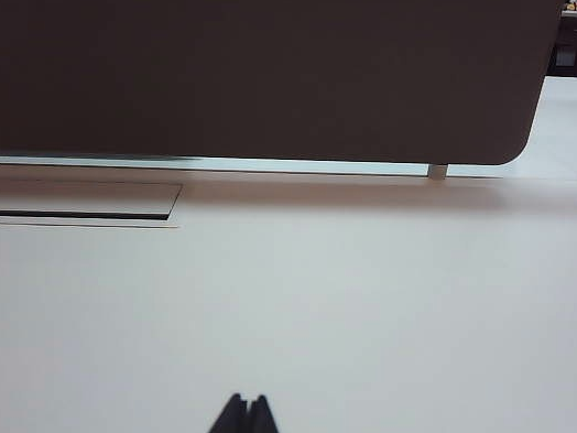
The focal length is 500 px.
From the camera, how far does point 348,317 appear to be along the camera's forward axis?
0.373 meters

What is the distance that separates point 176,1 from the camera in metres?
0.518

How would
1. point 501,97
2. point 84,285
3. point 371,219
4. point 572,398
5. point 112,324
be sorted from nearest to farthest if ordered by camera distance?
point 572,398
point 112,324
point 84,285
point 371,219
point 501,97

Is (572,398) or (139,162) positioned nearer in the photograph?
(572,398)

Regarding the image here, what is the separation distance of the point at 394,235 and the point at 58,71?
0.400 m

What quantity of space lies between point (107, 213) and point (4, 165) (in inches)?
7.63

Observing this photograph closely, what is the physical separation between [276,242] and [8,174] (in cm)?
34.2

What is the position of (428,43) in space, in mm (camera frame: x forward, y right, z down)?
(543, 152, -187)

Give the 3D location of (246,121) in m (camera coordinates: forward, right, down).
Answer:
(0.585, -0.049, -0.110)

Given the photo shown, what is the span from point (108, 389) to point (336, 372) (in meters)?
0.140

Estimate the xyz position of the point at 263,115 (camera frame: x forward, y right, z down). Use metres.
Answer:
(0.581, -0.029, -0.117)

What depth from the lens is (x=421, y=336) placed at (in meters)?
0.357

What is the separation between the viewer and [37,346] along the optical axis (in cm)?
33.6

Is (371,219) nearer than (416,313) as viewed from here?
No

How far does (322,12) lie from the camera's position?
525 millimetres

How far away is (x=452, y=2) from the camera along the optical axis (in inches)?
20.57

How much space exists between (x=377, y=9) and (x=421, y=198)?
8.33 inches

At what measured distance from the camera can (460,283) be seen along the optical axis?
42.0 centimetres

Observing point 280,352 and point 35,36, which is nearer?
point 280,352

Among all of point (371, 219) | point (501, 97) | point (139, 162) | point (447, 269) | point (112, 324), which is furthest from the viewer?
point (139, 162)

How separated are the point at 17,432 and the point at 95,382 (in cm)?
4.8

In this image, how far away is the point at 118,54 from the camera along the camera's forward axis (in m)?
0.544

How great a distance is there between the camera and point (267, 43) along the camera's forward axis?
540mm
